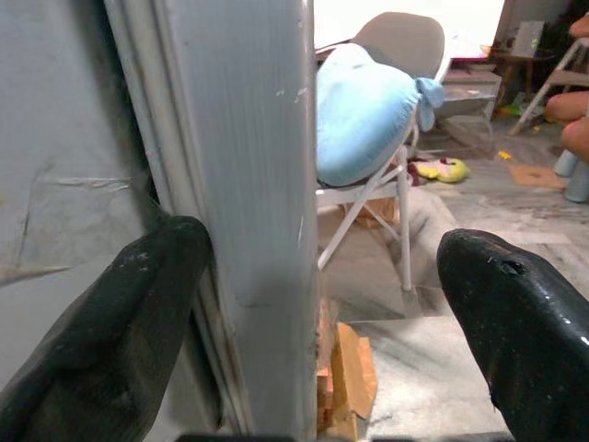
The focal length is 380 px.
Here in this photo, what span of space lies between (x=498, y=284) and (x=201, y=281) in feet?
0.25

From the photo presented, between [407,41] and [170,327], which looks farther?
[407,41]

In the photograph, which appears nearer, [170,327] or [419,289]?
[170,327]

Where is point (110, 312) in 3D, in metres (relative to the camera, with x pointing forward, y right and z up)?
(0.061, -0.030, -0.015)

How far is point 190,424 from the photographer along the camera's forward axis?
14.6 cm

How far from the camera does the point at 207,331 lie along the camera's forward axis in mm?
123

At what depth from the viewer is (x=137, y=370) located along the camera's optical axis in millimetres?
64

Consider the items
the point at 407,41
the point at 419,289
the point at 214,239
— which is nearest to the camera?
the point at 214,239

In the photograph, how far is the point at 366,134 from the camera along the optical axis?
785 millimetres

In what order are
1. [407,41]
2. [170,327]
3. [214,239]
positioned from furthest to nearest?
[407,41] > [214,239] > [170,327]

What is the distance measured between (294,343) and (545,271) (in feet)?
0.27

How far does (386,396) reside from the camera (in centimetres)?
85.9

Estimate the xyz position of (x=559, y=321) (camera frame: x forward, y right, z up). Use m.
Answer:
(0.060, 0.042, -0.016)

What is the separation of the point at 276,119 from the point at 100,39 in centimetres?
4.0

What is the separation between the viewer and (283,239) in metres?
0.11

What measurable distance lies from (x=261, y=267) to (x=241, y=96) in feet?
0.16

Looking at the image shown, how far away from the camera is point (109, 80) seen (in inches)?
3.23

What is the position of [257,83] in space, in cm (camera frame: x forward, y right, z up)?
(8.0, -0.9, 2.9)

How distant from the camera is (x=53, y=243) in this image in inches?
3.69

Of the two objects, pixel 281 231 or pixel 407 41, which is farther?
pixel 407 41

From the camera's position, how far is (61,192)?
9.0 cm

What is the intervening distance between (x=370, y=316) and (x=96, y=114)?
102.2 cm
